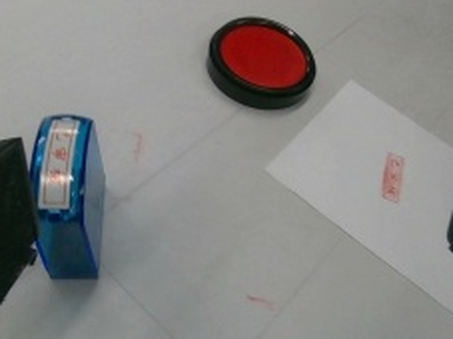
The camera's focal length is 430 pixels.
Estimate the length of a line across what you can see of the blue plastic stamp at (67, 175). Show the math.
Real span ~ 6.8 cm
Edge pixels: (67, 116), (67, 278)
Apparent span = 278 - 116 = 162 px
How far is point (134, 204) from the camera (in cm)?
21.4
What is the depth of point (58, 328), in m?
0.18
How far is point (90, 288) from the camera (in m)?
0.19
